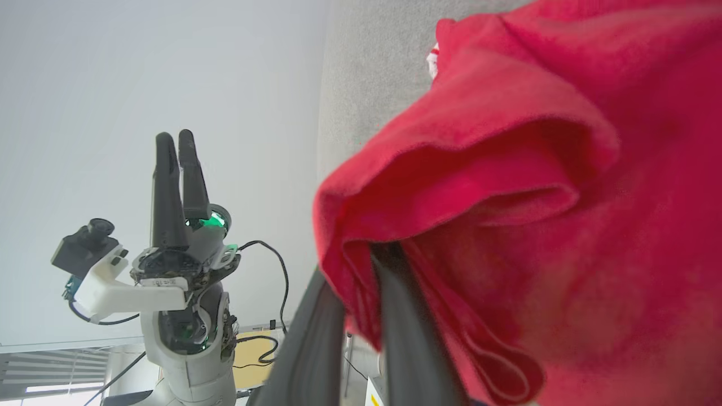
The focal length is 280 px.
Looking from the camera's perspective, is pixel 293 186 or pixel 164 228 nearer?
pixel 164 228

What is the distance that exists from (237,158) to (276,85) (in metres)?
0.197

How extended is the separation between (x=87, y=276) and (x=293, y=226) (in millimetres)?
577

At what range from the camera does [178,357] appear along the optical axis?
0.762 ft

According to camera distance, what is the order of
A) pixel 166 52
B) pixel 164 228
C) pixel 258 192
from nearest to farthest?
pixel 164 228
pixel 166 52
pixel 258 192

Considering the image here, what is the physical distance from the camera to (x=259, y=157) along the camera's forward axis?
2.227ft

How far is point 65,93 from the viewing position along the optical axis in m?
0.531

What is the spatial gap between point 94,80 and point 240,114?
0.291m

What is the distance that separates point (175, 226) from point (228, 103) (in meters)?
0.507

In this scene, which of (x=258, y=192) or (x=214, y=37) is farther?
(x=258, y=192)

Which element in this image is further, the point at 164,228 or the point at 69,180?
the point at 69,180

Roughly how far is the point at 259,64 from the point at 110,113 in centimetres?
33.8

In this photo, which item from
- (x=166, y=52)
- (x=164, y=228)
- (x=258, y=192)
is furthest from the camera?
(x=258, y=192)

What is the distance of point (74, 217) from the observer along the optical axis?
2.019 ft

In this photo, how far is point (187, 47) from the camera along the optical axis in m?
0.569

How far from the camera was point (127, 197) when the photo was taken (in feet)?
2.097

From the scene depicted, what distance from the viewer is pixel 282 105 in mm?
646

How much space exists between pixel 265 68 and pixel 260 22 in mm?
89

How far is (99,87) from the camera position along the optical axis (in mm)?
551

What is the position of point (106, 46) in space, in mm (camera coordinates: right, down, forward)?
(-510, -309, 529)

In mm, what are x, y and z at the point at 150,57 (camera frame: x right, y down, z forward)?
(-435, -296, 558)

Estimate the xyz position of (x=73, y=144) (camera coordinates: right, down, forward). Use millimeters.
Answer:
(-621, -119, 570)

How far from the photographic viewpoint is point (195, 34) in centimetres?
56.3
